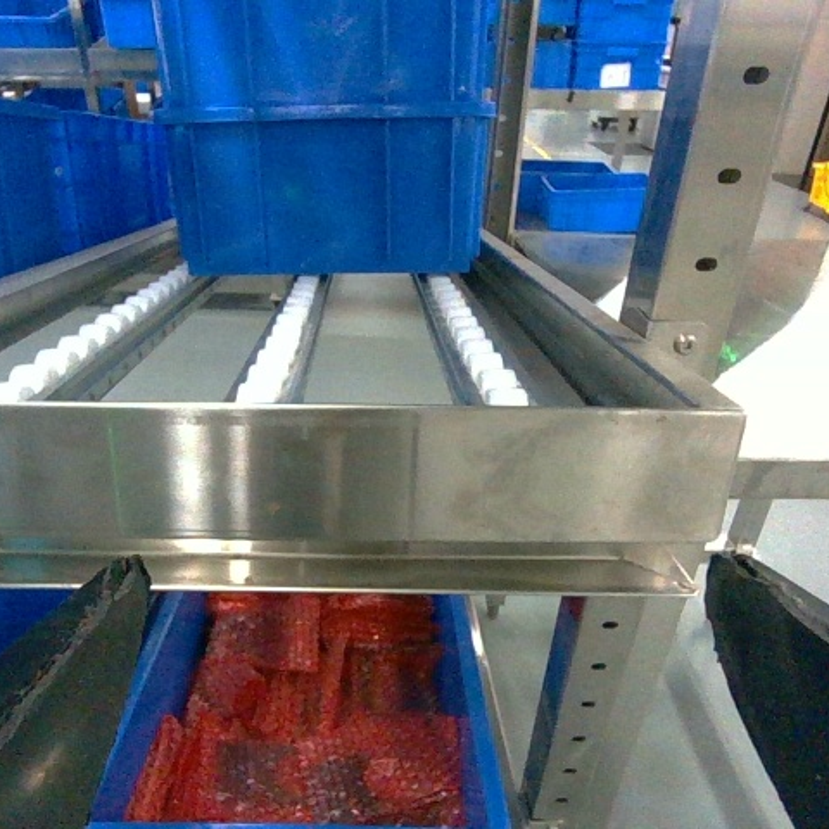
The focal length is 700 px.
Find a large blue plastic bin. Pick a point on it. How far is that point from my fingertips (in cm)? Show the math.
Where the fingertips would meet: pixel (421, 587), depth ≈ 10.1 cm
Large blue plastic bin: pixel (327, 121), depth ≈ 69.4 cm
Ahead = object depth − fingertip depth = 69.4 − 10.1 = 59.3 cm
Right of the fingertips ≈ -4.2 cm
Down from the fingertips ≈ -33.3 cm
Distance = √(ahead² + right² + down²) = √(59.3² + (-4.2)² + (-33.3)²) = 68.1 cm
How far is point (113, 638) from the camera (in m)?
0.087
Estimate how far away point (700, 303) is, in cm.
41.1
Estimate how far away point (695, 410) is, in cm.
29.9
